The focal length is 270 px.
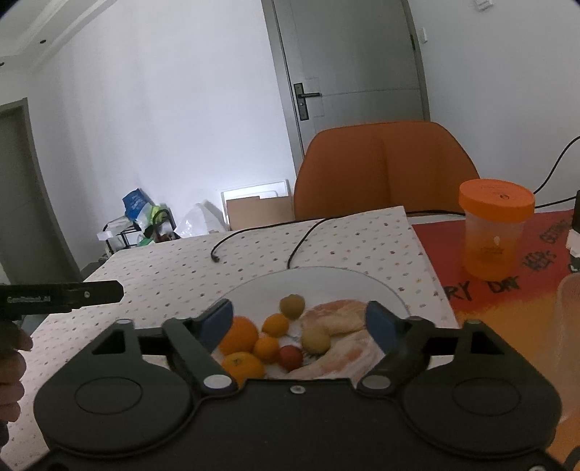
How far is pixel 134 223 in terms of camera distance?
5.695ft

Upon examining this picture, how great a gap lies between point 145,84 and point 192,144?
0.59 meters

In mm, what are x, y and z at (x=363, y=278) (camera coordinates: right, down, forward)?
(65, 39, 267)

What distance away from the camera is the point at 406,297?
0.27 meters

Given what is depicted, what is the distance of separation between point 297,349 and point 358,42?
161.2 centimetres

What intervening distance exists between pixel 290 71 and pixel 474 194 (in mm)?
1444

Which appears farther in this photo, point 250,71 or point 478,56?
point 250,71

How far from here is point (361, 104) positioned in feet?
4.54

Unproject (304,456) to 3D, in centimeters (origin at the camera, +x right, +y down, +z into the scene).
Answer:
(0.1, 3.7, 3.6)

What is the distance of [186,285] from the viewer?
0.38 metres

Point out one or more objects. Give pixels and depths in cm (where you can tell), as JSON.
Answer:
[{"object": "red mat", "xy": [537, 275]}, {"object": "orange chair", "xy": [384, 170], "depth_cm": 63.7}, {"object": "orange-lidded jar", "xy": [495, 232], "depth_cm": 23.6}, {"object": "white plate", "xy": [326, 281], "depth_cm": 28.6}, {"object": "clear cup", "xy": [569, 326]}]

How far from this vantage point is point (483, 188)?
255 millimetres

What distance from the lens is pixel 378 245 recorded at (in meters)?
0.39

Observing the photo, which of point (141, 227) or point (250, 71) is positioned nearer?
point (250, 71)

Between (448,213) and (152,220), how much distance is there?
181.9 cm

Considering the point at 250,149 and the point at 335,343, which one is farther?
the point at 250,149

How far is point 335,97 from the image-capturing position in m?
1.38

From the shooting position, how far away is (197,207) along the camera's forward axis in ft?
5.33
